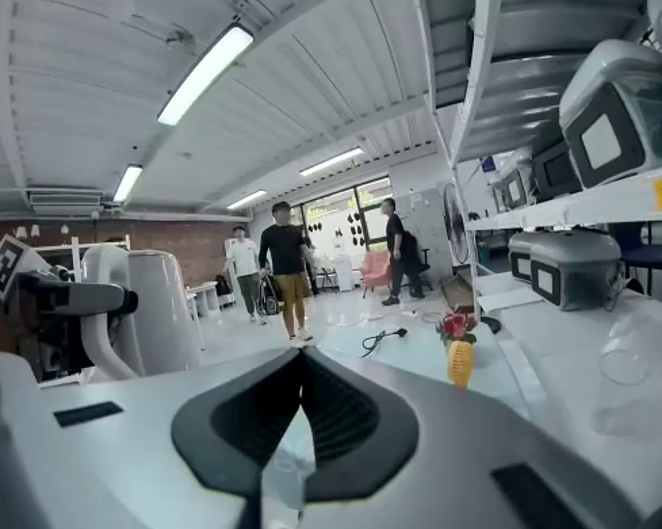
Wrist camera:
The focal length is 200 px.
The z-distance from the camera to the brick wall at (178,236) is 160.9 in.
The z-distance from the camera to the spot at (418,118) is 109.1 in.
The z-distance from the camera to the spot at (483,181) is 140.6 in.
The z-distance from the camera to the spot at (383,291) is 160.2 in.
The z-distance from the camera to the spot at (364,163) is 171.8 in.
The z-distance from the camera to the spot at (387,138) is 133.4 in.
